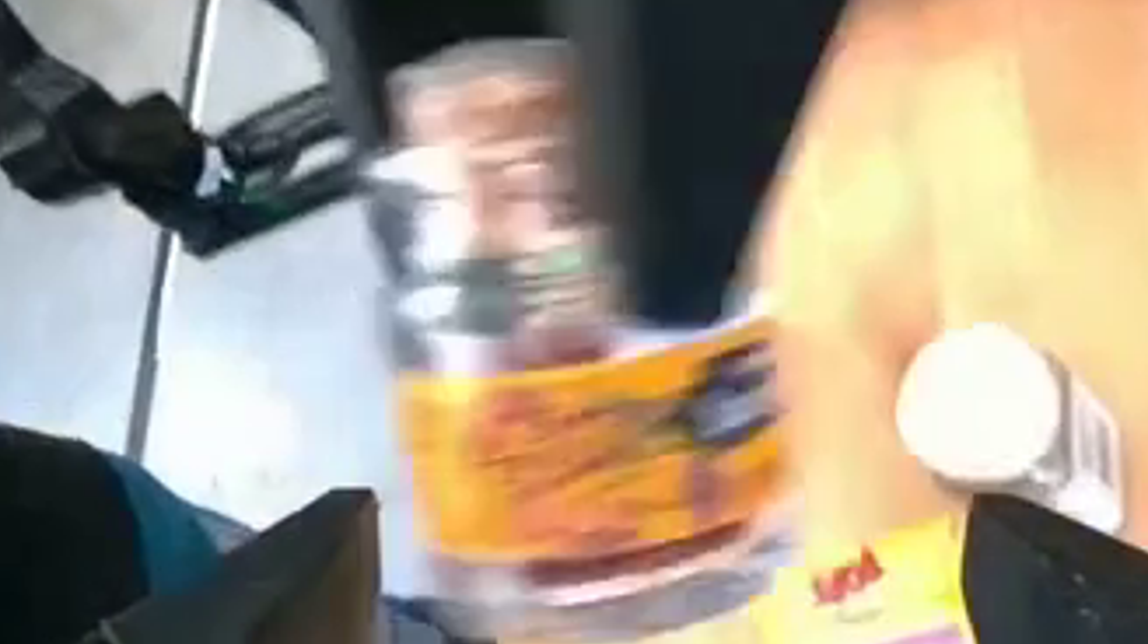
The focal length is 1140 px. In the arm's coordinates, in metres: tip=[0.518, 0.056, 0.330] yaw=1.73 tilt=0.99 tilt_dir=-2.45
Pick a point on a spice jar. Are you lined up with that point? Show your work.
Spice jar: pixel (593, 432)
Going straight down, the gripper lands at: (685, 543)
Offset right in the picture ≈ -0.004 m
Offset up in the picture ≈ 0.009 m
Picture right, in the arm's axes = (cos(yaw), sin(yaw)) = (cos(1.73), sin(1.73)) = (-0.159, 0.987)
Picture up, in the arm's axes = (-sin(yaw), cos(yaw)) = (-0.987, -0.159)
Move = offset right × picture right + offset up × picture up = -0.004 × (-0.159, 0.987) + 0.009 × (-0.987, -0.159) = (-0.008, -0.005) m
Target = tip + move = (0.518, 0.056) + (-0.008, -0.005) = (0.510, 0.051) m
Length of the move = √((-0.008)² + (-0.005)²) = 0.009 m
Lined up (within 0.02 m)? 0.009 < 0.02, so yes
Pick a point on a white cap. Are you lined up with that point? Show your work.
White cap: pixel (981, 390)
Going straight down, the gripper lands at: (685, 543)
Offset right in the picture ≈ -0.036 m (measured parallel to the ground, though from here the point appears right of the landing spot)
Offset up in the picture ≈ 0.105 m
Picture right, in the arm's axes = (cos(yaw), sin(yaw)) = (cos(1.73), sin(1.73)) = (-0.159, 0.987)
Picture up, in the arm's axes = (-sin(yaw), cos(yaw)) = (-0.987, -0.159)
Move = offset right × picture right + offset up × picture up = -0.036 × (-0.159, 0.987) + 0.105 × (-0.987, -0.159) = (-0.098, -0.052) m
Target = tip + move = (0.518, 0.056) + (-0.098, -0.052) = (0.420, 0.004) m
Length of the move = √((-0.098)² + (-0.052)²) = 0.111 m
Lined up (within 0.02 m)? 0.111 ≥ 0.02, so no
